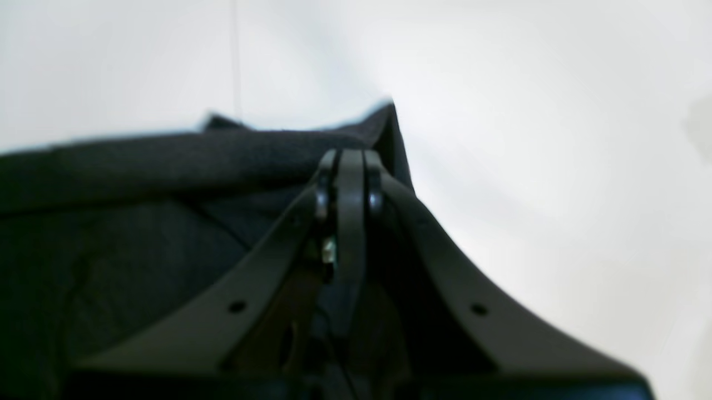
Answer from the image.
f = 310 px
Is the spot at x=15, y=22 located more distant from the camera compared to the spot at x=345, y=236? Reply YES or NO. YES
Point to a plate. I can't spot any plate.
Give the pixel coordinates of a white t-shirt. I don't see the white t-shirt anywhere in the frame.
